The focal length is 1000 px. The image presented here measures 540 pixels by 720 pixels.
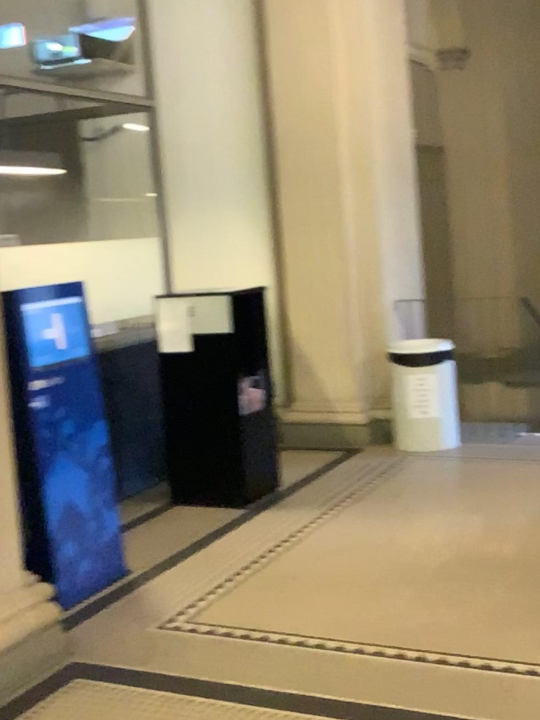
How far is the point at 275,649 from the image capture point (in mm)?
3812

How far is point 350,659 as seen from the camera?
367cm

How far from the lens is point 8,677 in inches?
147

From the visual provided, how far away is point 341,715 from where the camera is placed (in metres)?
3.28

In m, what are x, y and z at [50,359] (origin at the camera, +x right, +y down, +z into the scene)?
(-0.95, -0.01, 4.42)

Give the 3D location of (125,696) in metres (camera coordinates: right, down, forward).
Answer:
(-0.48, 1.13, 3.55)

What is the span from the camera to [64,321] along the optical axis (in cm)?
447

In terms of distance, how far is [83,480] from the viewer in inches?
182

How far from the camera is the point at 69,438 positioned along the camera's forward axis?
4554 mm

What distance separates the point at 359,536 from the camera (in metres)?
5.01

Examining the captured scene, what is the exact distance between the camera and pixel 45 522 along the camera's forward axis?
4.55 meters
